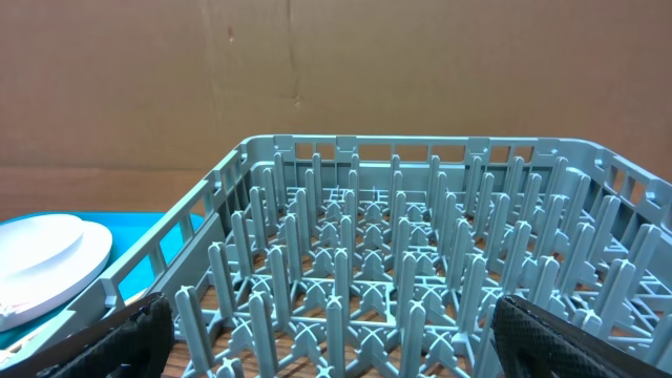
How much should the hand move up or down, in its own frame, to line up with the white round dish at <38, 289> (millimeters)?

down 152

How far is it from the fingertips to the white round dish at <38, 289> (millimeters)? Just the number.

369

